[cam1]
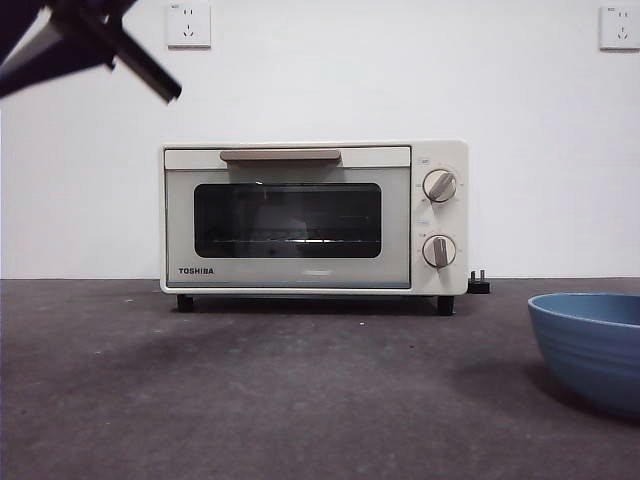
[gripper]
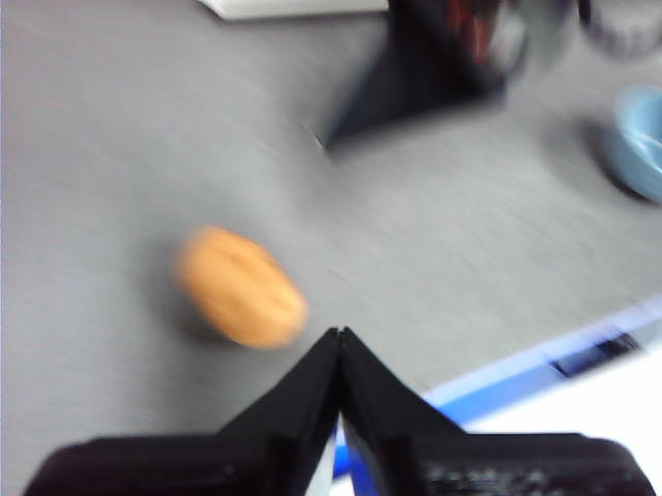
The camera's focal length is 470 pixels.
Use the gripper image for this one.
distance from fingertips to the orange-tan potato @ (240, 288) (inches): 7.6
